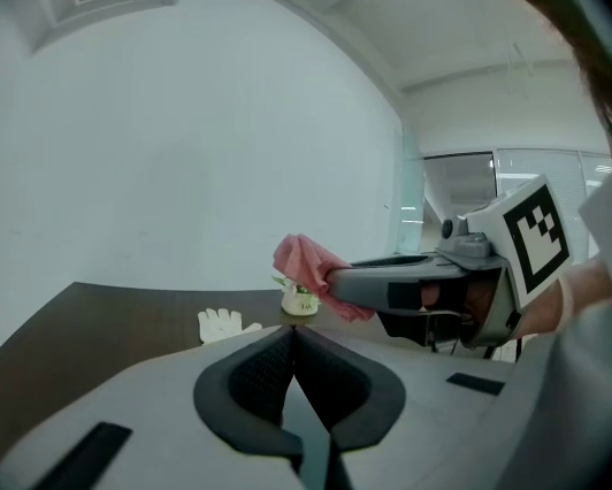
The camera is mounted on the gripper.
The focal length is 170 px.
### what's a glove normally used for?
It's worn to cover and protect the hand.

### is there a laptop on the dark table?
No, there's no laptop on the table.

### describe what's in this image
A hand-held gripper with a black-and-white marker on it holds a pink cloth near a dark table with a white glove and a small potted plant, while the camera's own gripper jaws show at the bottom.

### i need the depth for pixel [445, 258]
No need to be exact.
5 in.

